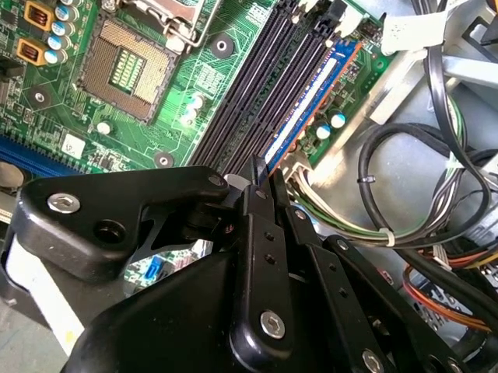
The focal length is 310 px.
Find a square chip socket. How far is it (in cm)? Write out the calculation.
Pixel: (127, 69)
Edge pixels: (107, 102), (142, 36)
Span in the image = √((142 − 107)² + (102 − 36)²) = 75 px
Actual span ≈ 4.1 cm
Distance = focal length × actual span / span in the image = 310 × 4.1 / 75 = 16.9 cm
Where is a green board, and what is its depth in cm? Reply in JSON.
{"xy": [59, 130], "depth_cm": 18.0}
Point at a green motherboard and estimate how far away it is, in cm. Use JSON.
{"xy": [64, 110], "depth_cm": 17.5}
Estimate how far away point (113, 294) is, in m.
0.067
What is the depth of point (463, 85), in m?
0.174
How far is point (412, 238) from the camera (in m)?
0.151
